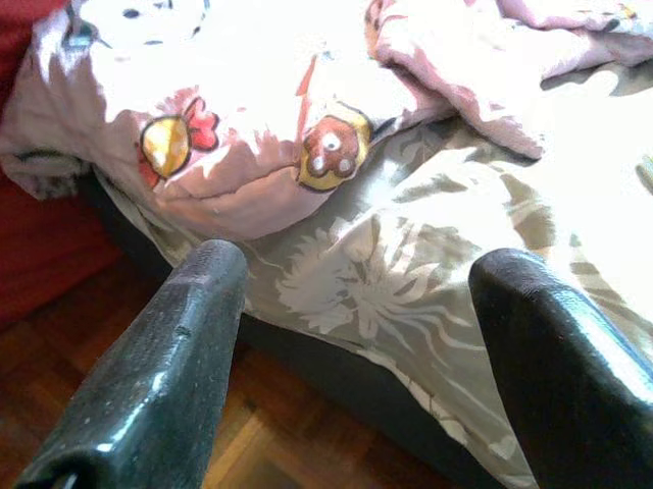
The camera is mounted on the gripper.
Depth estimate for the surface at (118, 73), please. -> 44.3 centimetres
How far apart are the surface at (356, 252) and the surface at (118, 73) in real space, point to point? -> 32.8 centimetres
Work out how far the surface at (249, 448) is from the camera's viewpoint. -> 63.5 centimetres
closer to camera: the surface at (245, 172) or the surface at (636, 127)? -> the surface at (245, 172)
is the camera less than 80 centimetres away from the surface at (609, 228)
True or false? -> true
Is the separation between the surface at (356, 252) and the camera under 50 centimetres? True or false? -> true
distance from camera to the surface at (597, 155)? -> 39.3 centimetres
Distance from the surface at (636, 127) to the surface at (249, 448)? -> 65.9 centimetres
